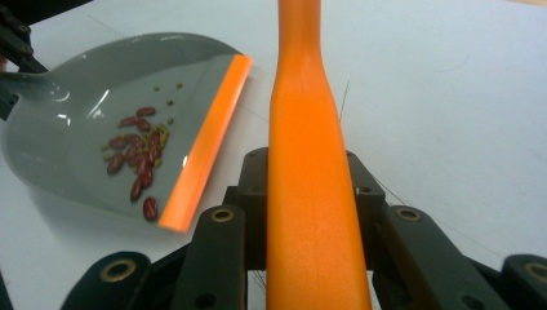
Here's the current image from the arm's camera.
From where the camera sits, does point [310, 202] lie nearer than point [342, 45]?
yes
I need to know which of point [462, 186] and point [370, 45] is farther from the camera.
point [370, 45]
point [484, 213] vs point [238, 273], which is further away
point [484, 213]
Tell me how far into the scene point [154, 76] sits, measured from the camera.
approximately 26.9 cm
